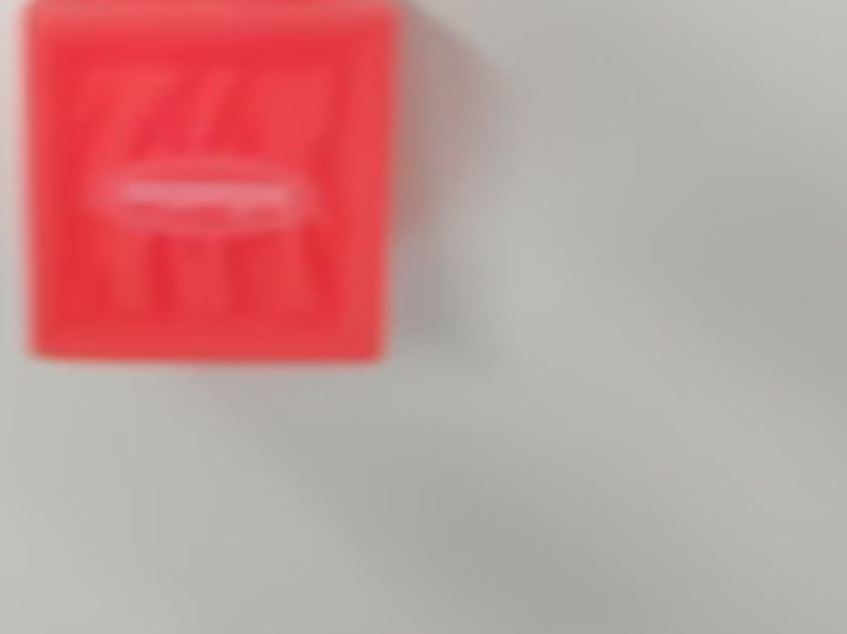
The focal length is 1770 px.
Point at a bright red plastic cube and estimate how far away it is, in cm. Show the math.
Position in the image: (208, 106)
Endpoints: (33, 164), (390, 164)
Apparent size = 390 - 33 = 357 px
Actual size: about 5.2 cm
Distance from the camera = focal length * actual size / apparent size = 1770 * 5.2 / 357 = 25.8 cm
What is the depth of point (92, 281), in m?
0.262
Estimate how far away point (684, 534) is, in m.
0.334
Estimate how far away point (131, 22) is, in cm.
25.3
